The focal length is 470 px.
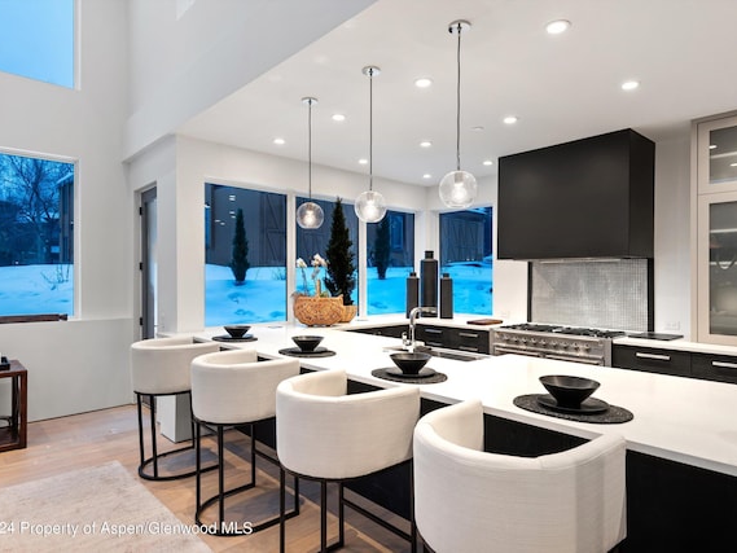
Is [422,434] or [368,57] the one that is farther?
[368,57]

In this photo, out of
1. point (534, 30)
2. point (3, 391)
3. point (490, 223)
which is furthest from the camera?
point (490, 223)

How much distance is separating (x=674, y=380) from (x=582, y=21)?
65.8 inches

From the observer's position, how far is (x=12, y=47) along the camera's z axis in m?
4.53

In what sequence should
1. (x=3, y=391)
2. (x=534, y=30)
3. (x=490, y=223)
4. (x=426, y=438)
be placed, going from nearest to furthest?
(x=426, y=438)
(x=534, y=30)
(x=3, y=391)
(x=490, y=223)

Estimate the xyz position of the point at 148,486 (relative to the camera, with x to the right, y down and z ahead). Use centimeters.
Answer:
(-142, 136, 309)

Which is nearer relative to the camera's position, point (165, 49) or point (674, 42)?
point (674, 42)

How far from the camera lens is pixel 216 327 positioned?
4.44m

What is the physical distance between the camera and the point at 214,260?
4533 mm

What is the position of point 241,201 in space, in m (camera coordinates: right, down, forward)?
(-1.25, -0.74, 4.71)

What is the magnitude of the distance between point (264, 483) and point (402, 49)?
2.75 m

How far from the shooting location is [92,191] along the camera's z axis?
4.87 meters

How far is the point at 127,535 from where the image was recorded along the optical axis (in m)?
2.50

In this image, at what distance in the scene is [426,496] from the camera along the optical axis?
1.26 metres

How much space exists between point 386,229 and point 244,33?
3.30 m

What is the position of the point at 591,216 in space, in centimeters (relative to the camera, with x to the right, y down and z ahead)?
(179, -48, 373)

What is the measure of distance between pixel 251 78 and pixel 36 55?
127 inches

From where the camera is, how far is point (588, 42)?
2.26 m

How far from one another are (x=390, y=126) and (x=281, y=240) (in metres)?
1.86

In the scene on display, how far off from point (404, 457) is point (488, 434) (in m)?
0.37

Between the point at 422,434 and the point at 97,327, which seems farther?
the point at 97,327

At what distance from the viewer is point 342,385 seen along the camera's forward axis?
2341 mm

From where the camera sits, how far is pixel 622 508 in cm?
126
